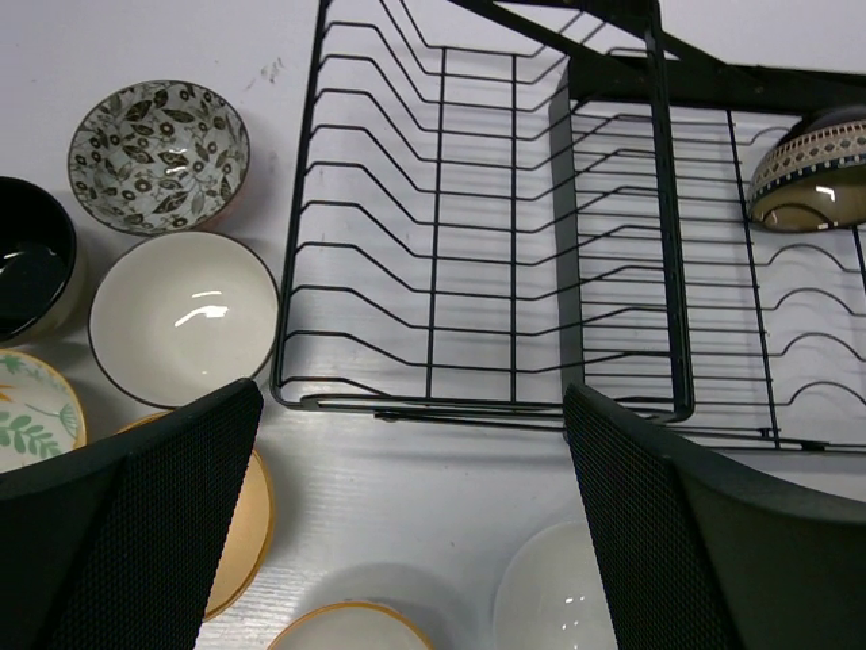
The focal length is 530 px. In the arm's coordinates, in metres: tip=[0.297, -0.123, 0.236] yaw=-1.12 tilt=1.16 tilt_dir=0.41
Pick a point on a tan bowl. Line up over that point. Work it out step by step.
Tan bowl: pixel (251, 531)
Spot straight below the gripper: (390, 444)
Gap right in the picture ≈ -0.086 m
Gap up in the picture ≈ -0.055 m
Picture right, in the arm's axes = (cos(yaw), sin(yaw)) = (cos(-1.12), sin(-1.12)) = (0.436, -0.900)
Picture up, in the arm's axes = (-sin(yaw), cos(yaw)) = (0.900, 0.436)
Move = gap right · picture right + gap up · picture up = -0.086 · (0.436, -0.900) + (-0.055) · (0.900, 0.436) = (-0.087, 0.053) m
Target = tip + move = (0.297, -0.123) + (-0.087, 0.053) = (0.210, -0.070) m
Distance to move = √((-0.087)² + 0.053²) = 0.102 m
Already lined up (within 0.02 m)? 0.102 ≥ 0.02, so no
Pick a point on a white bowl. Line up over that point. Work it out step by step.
White bowl: pixel (184, 308)
Spot straight below the gripper: (390, 444)
Gap right in the picture ≈ -0.149 m
Gap up in the picture ≈ 0.091 m
Picture right, in the arm's axes = (cos(yaw), sin(yaw)) = (cos(-1.12), sin(-1.12)) = (0.436, -0.900)
Picture up, in the arm's axes = (-sin(yaw), cos(yaw)) = (0.900, 0.436)
Move = gap right · picture right + gap up · picture up = -0.149 · (0.436, -0.900) + 0.091 · (0.900, 0.436) = (0.017, 0.174) m
Target = tip + move = (0.297, -0.123) + (0.017, 0.174) = (0.314, 0.051) m
Distance to move = √(0.017² + 0.174²) = 0.175 m
Already lined up (within 0.02 m)? 0.175 ≥ 0.02, so no
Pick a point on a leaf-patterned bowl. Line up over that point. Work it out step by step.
Leaf-patterned bowl: pixel (160, 149)
Spot straight below the gripper: (390, 444)
Gap right in the picture ≈ -0.182 m
Gap up in the picture ≈ 0.212 m
Picture right, in the arm's axes = (cos(yaw), sin(yaw)) = (cos(-1.12), sin(-1.12)) = (0.436, -0.900)
Picture up, in the arm's axes = (-sin(yaw), cos(yaw)) = (0.900, 0.436)
Move = gap right · picture right + gap up · picture up = -0.182 · (0.436, -0.900) + 0.212 · (0.900, 0.436) = (0.111, 0.256) m
Target = tip + move = (0.297, -0.123) + (0.111, 0.256) = (0.408, 0.133) m
Distance to move = √(0.111² + 0.256²) = 0.279 m
Already lined up (within 0.02 m)? 0.279 ≥ 0.02, so no
